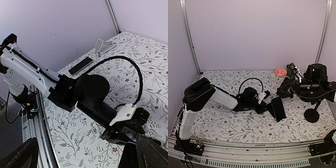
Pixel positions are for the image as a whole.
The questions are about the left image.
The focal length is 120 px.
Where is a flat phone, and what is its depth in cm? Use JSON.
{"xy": [82, 65], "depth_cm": 67.2}
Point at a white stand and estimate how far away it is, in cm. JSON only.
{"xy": [101, 46], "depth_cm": 65.3}
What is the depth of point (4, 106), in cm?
75.4
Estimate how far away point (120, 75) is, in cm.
50.7
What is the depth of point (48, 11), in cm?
61.0
